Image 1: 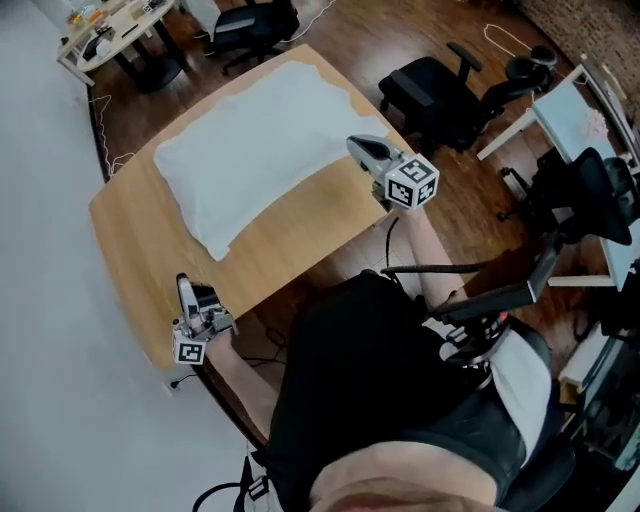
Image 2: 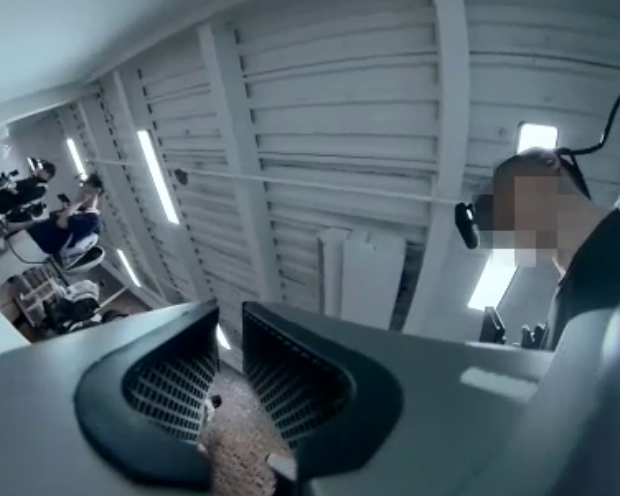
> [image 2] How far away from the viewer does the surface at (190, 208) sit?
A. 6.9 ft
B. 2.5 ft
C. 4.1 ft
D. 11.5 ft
D. 11.5 ft
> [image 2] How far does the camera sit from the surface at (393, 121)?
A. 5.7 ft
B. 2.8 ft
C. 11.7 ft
A. 5.7 ft
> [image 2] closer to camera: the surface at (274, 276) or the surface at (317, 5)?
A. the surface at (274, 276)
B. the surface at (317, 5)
B. the surface at (317, 5)
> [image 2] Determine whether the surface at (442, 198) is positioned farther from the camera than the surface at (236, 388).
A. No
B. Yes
A. No
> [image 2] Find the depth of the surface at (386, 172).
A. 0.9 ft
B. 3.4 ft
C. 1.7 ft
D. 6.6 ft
D. 6.6 ft
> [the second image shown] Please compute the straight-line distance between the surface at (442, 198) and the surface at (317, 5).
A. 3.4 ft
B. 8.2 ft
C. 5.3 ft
C. 5.3 ft
